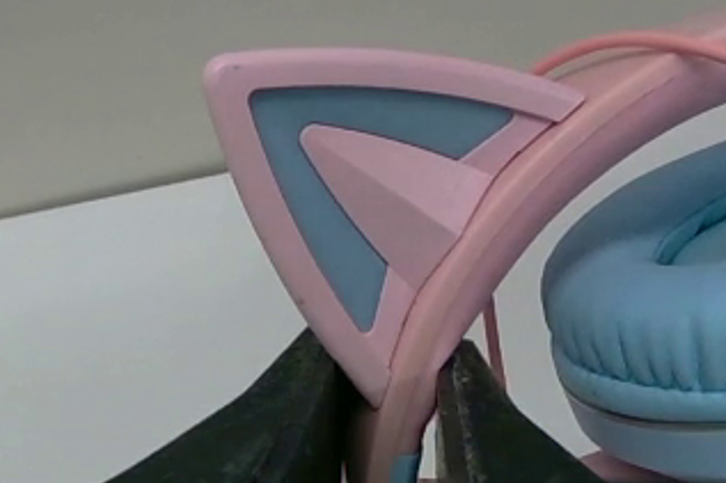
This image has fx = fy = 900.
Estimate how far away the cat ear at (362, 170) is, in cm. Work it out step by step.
Actual span ≈ 4.0 cm
Opposite edges: (208, 66), (459, 235)
Span in the image = √((459 − 208)² + (235 − 66)²) = 303 px
Distance from the camera = focal length × actual span / span in the image = 900 × 4.0 / 303 = 11.9 cm
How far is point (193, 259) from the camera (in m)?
0.719
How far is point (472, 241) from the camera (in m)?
0.123
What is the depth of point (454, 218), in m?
0.124
